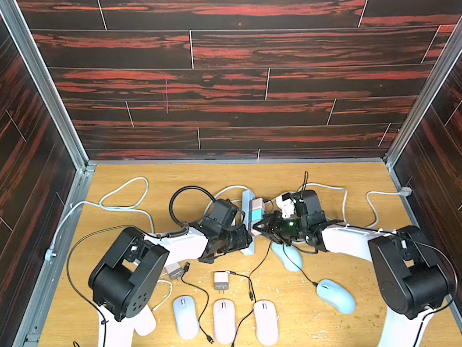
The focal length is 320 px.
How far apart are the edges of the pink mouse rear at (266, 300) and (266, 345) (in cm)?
11.0
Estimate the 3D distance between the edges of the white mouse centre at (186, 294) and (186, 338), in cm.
11.1
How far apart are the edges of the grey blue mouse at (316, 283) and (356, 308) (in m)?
0.122
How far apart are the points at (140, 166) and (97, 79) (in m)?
0.360
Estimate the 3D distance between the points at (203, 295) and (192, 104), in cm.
59.7
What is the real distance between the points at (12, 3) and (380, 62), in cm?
101.4
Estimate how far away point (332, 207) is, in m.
1.097
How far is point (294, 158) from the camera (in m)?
1.231
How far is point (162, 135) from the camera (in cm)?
115.8
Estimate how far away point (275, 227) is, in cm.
87.0
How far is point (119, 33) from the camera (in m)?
0.881
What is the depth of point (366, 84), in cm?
99.3
